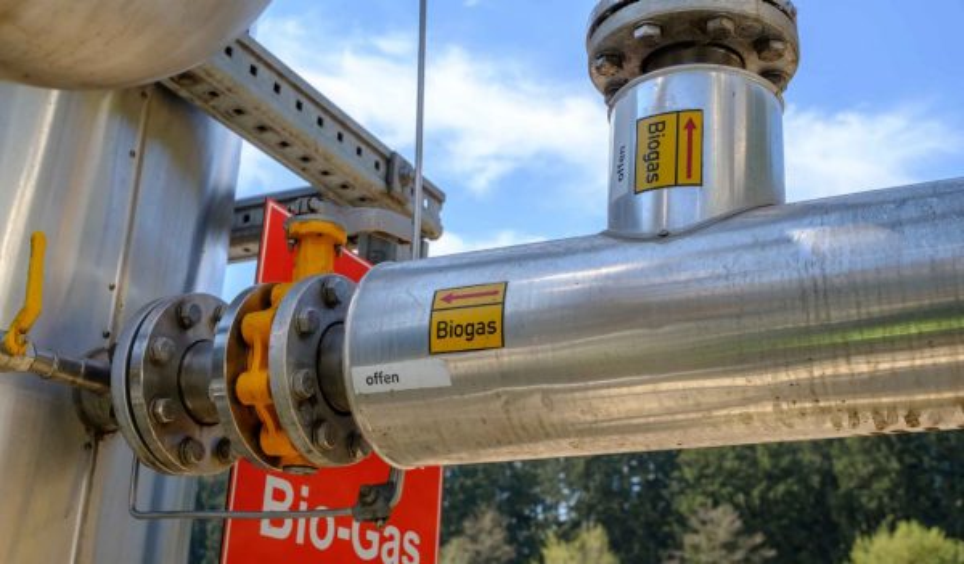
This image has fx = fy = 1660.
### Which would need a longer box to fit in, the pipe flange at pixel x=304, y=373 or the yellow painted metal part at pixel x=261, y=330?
the yellow painted metal part

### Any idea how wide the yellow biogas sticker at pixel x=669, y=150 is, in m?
about 0.08 m

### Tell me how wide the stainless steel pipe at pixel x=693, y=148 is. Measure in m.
about 0.18 m

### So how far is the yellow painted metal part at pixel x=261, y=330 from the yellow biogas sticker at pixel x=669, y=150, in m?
about 0.50 m

